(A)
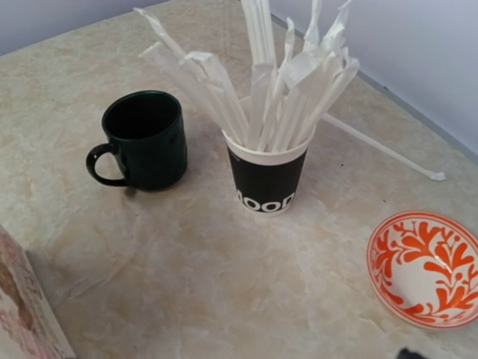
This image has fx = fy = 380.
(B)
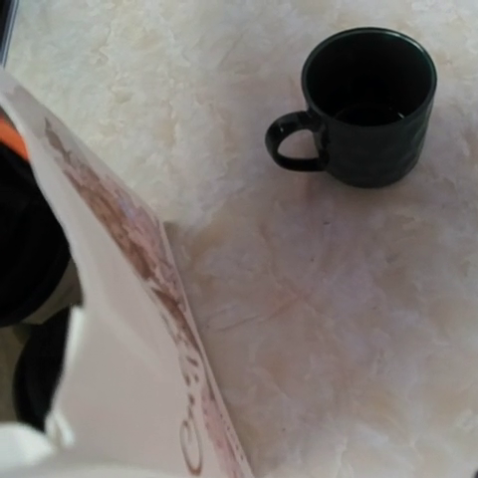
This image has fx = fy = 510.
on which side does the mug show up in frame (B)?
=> right
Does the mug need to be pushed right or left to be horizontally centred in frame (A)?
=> right
